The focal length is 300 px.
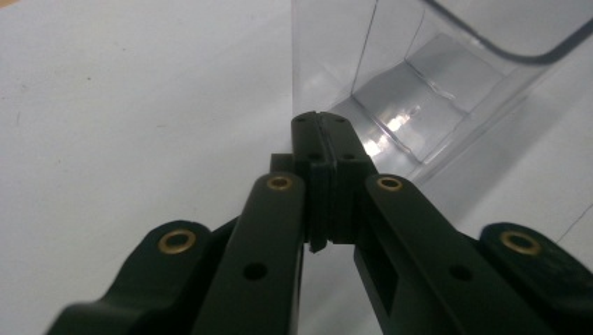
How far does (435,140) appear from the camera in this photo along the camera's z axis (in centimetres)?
15.3

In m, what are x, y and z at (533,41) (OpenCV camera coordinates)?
(0.143, -0.077, 0.182)

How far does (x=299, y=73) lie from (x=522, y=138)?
122 millimetres

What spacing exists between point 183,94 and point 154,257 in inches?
4.92

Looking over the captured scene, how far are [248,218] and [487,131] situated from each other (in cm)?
14.3

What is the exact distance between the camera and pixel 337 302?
12.3 centimetres

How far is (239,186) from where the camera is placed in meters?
0.143

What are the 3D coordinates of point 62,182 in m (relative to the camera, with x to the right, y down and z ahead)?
(-0.112, 0.007, 0.143)

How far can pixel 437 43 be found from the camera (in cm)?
18.0

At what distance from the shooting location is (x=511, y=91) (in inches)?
6.55

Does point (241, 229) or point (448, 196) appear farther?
point (448, 196)

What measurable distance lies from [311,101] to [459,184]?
85mm

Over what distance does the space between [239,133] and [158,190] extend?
47 mm

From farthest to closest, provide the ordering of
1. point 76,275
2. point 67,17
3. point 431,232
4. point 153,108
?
point 67,17, point 153,108, point 76,275, point 431,232

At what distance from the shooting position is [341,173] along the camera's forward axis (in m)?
0.088

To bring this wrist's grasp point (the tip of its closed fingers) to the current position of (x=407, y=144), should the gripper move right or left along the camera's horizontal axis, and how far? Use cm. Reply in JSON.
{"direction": "right", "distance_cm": 5.1}

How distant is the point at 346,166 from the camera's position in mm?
88

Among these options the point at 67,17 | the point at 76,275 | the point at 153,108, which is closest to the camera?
the point at 76,275

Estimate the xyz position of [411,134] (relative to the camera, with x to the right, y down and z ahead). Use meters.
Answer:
(0.059, -0.017, 0.154)

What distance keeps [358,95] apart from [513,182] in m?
0.087

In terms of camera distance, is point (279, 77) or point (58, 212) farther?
point (279, 77)

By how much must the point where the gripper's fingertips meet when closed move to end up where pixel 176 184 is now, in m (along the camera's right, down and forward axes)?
(-0.061, 0.013, 0.036)

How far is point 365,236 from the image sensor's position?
84 mm

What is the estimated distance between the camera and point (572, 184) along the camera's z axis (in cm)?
14.4

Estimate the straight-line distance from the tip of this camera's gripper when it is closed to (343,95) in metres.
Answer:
0.070

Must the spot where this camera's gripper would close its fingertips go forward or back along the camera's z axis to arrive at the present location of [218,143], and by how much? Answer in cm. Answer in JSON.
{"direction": "forward", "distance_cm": 4.5}
